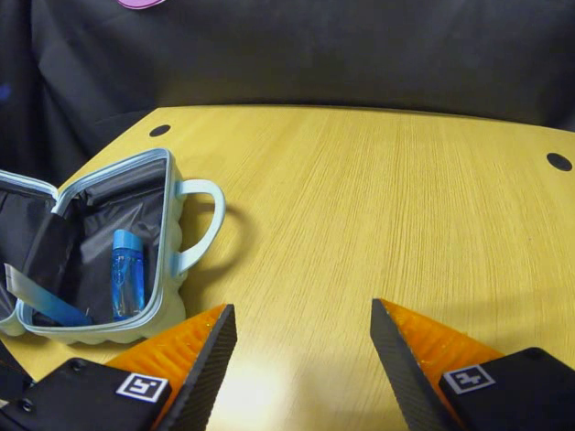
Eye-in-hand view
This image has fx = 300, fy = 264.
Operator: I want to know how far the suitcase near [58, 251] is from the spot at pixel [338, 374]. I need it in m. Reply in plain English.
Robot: The estimated distance from the spot at pixel [338, 374] to the suitcase near [58, 251] is 0.400 m.
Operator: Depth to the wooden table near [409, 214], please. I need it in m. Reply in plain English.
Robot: The camera sees the wooden table near [409, 214] at a depth of 0.358 m.
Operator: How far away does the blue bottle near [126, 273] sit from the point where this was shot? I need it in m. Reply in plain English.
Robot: The depth of the blue bottle near [126, 273] is 0.307 m.
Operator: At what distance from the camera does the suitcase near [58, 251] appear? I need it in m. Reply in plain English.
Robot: The z-distance from the camera to the suitcase near [58, 251] is 0.327 m.
